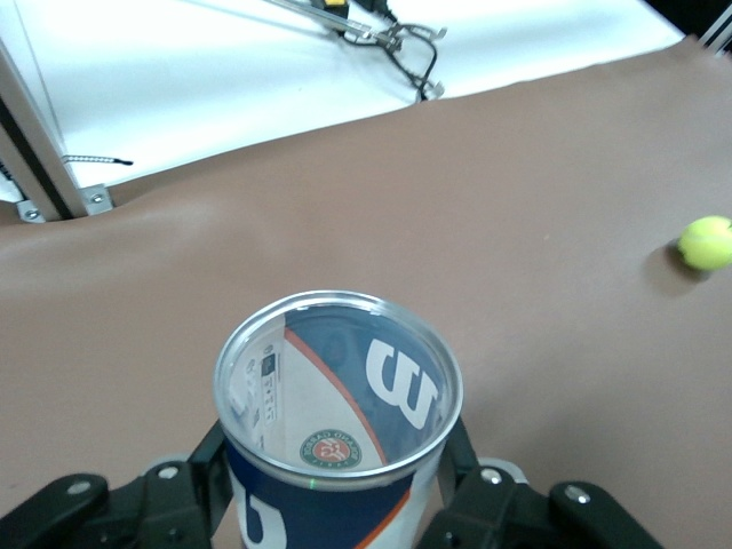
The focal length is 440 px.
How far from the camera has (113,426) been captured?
1.182 feet

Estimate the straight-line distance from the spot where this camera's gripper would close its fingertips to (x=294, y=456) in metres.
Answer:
0.031

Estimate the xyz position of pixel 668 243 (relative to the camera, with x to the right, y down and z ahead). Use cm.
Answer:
(41.4, -5.0, 60.9)

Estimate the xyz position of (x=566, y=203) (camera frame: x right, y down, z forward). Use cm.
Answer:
(27.0, -10.5, 60.4)

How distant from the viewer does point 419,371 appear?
0.164 meters

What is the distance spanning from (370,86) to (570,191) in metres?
0.324

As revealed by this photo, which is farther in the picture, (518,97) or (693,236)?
(518,97)

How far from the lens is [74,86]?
535 millimetres

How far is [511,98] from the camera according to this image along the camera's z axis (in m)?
0.693

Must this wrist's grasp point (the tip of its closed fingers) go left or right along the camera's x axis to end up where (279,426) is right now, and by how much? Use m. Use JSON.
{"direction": "left", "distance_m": 0.026}

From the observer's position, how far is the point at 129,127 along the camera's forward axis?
523mm

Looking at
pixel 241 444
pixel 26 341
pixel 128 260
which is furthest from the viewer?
pixel 128 260

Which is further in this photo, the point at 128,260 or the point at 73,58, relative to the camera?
the point at 73,58

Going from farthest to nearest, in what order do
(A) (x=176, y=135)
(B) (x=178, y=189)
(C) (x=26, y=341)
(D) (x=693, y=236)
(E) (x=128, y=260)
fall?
(D) (x=693, y=236) > (A) (x=176, y=135) > (B) (x=178, y=189) > (E) (x=128, y=260) > (C) (x=26, y=341)

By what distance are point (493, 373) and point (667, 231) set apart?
1.224 feet

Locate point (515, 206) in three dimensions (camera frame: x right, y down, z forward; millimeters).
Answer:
(191, -96, 581)

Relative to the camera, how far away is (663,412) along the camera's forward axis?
0.477 meters

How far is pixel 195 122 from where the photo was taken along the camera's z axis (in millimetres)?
547

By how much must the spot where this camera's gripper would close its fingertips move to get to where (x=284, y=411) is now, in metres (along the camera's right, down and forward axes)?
(-0.024, -0.009, 0.014)

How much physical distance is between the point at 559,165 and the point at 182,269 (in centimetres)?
52.8

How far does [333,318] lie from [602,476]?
39.3cm

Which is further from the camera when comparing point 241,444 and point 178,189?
point 178,189

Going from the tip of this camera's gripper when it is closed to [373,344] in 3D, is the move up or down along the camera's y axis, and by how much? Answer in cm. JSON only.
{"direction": "up", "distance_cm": 3.7}

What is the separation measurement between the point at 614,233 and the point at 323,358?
1.820ft

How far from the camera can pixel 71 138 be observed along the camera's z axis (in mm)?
497

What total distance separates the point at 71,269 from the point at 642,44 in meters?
1.062

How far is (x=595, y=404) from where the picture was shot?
464 mm
